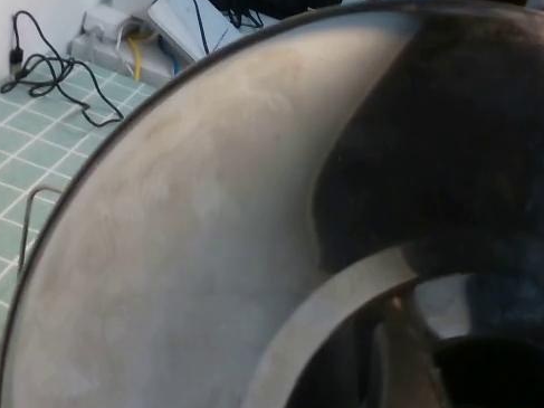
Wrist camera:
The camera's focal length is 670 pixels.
What distance is the point at (37,215) from the camera at? Measure in cm. Answer in JSON.
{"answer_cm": 65.5}
Range to the point at (91,101)? Measure in cm. Answer in JSON.
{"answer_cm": 84.7}
closer one? the point at (74,3) / the point at (273,140)
Answer in JSON.
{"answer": "point at (273,140)"}
So how far is the point at (91,101) from the point at (401,386)? Measure in cm. Answer in JSON.
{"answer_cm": 81.0}
How far is the point at (251,112) from me, looking through this camera? Measure in cm. Answer in JSON.
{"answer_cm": 14.9}
Between the point at (74,3) and the point at (273,140), what's the distance? Measure in cm. Answer in JSON.
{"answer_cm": 81.8}
Between the point at (32,302) and the point at (251,112), how far is it? Measure in cm. Answer in JSON.
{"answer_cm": 6.2}
